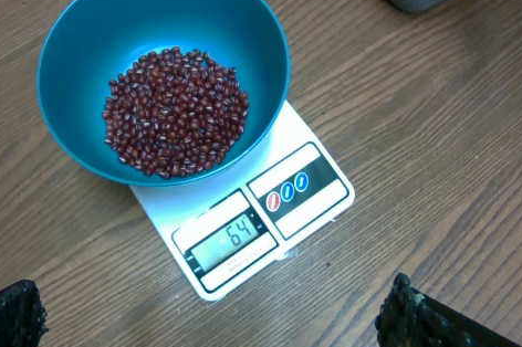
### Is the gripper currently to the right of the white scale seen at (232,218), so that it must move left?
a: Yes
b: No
b

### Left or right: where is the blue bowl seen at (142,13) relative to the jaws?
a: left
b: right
a

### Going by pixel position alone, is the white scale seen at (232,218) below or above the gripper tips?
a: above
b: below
a

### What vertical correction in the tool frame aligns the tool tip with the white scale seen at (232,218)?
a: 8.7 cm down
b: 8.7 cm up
a

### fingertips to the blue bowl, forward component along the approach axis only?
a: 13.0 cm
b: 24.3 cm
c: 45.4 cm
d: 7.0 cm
b

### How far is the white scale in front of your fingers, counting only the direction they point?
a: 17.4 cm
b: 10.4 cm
a

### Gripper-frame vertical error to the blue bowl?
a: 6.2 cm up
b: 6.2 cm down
a

